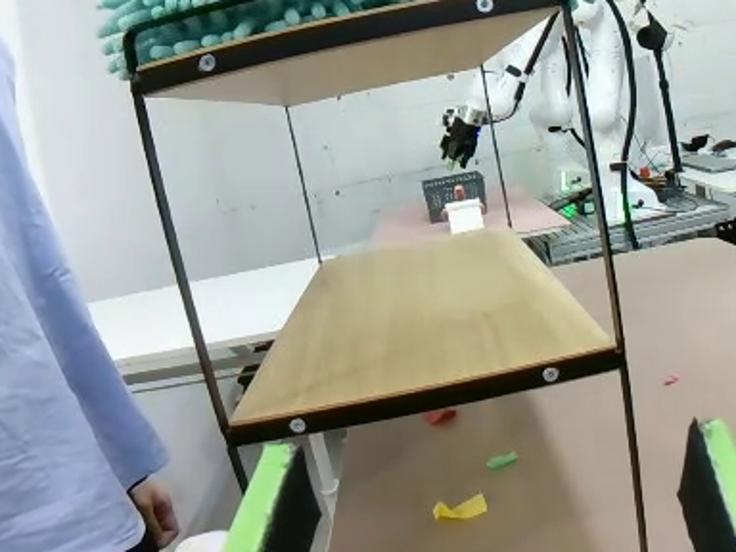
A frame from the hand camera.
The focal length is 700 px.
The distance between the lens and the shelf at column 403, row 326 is 43 cm.
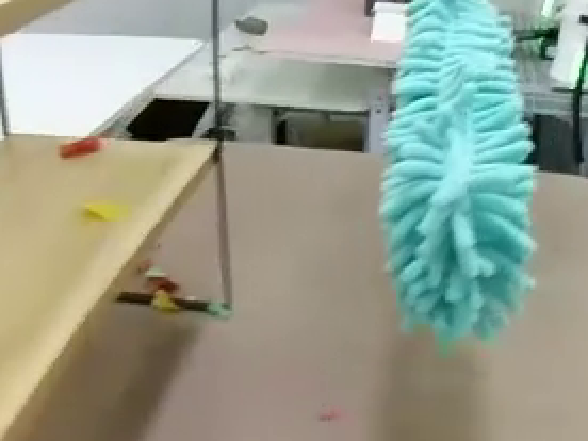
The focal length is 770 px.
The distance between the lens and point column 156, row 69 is 142 cm.
